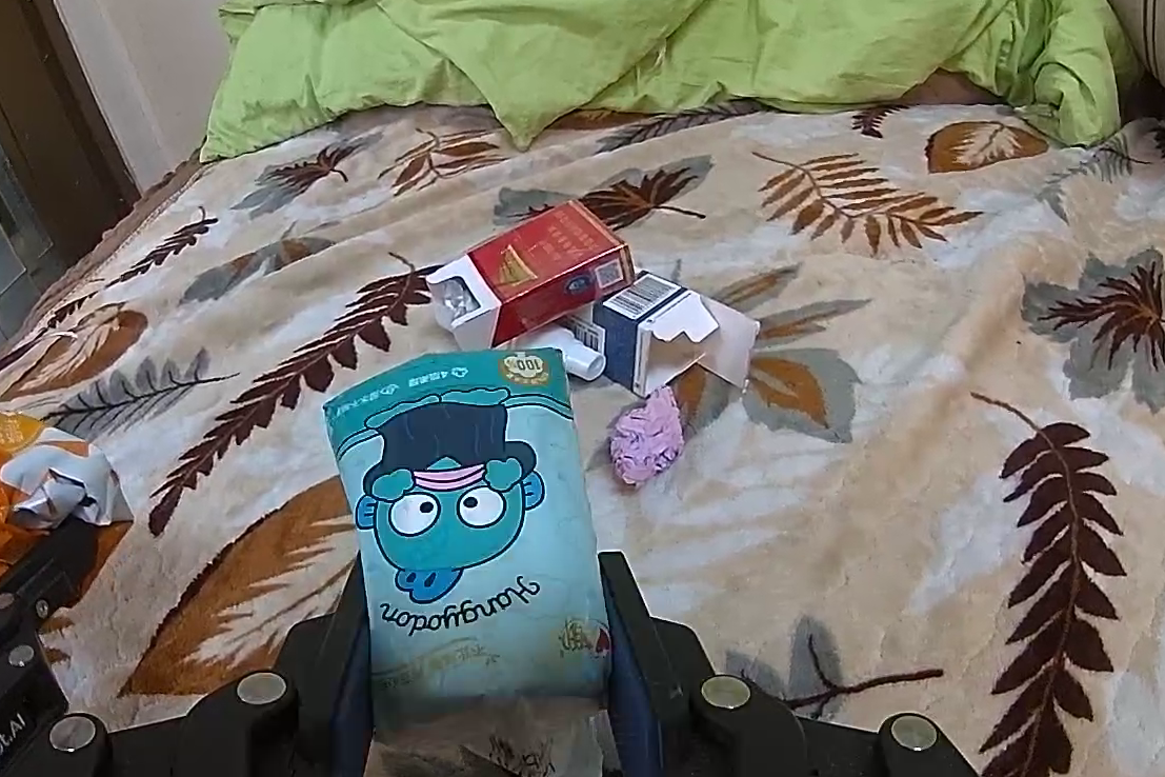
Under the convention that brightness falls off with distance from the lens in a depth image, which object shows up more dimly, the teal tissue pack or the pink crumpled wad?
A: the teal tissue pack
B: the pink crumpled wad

B: the pink crumpled wad

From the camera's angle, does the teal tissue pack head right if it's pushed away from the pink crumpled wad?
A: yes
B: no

B: no

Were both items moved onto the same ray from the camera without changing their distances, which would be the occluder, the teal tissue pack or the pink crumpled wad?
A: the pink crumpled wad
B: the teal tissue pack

B: the teal tissue pack

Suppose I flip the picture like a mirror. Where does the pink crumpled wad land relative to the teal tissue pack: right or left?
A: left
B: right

A: left

